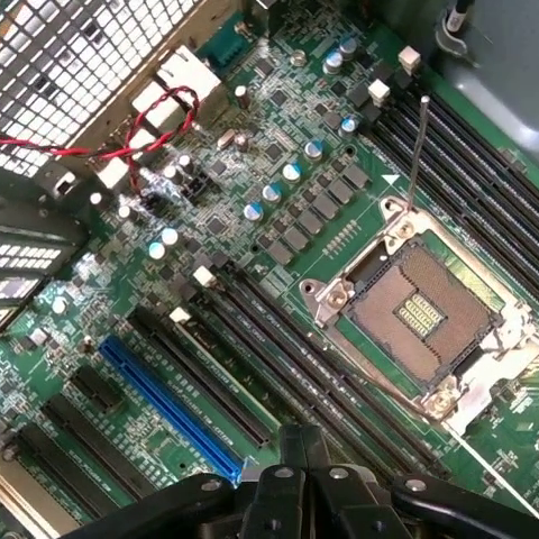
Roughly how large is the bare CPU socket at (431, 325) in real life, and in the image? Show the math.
Real span ≈ 5.8 cm
Edge pixels: (378, 272), (464, 358)
Apparent span = √((464 − 378)² + (358 − 272)²) = 122 px
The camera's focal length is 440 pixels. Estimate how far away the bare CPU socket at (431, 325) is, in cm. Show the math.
Depth = focal length × real span ÷ apparent span = 440 × 5.8 ÷ 122 = 20.9 cm
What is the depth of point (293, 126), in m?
0.217
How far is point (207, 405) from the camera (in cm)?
21.8
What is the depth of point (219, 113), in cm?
21.7
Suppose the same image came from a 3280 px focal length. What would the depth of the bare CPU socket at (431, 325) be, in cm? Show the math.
Depth = focal length × real span ÷ apparent span = 3280 × 5.8 ÷ 122 = 155.9 cm
